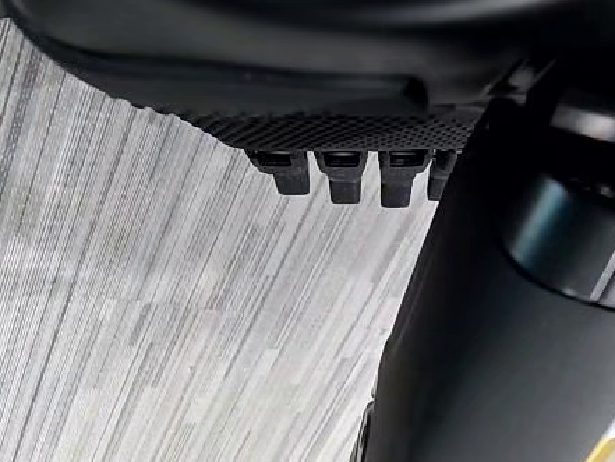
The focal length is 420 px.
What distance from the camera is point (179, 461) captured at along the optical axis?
996mm

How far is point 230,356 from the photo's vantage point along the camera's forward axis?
35.82 inches

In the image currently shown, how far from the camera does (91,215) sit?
66.2cm

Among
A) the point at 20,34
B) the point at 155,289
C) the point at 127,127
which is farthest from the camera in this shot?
the point at 155,289

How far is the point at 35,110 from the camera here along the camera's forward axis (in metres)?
0.57

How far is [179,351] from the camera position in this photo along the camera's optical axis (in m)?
0.84

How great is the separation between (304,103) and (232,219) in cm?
69.7

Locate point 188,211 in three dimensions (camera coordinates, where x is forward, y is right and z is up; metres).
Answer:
(0.713, -0.182, 0.030)

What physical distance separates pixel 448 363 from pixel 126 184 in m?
0.66

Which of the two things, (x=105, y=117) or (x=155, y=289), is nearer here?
(x=105, y=117)

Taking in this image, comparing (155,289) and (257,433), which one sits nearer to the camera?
(155,289)

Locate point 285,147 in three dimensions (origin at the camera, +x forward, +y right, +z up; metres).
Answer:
(0.104, -0.005, 0.020)

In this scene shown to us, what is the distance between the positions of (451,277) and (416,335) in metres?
0.01

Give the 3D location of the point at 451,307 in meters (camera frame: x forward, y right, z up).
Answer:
(0.060, 0.021, -0.011)

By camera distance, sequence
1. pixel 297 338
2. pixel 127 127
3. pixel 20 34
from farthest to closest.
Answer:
pixel 297 338 → pixel 127 127 → pixel 20 34

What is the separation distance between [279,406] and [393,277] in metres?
0.43

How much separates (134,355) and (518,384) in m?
0.84

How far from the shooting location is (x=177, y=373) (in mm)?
868

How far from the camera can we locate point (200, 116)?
76 mm

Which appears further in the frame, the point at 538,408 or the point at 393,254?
the point at 393,254

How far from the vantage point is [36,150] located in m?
0.60

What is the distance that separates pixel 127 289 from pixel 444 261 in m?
0.75

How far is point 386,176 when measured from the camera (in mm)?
171
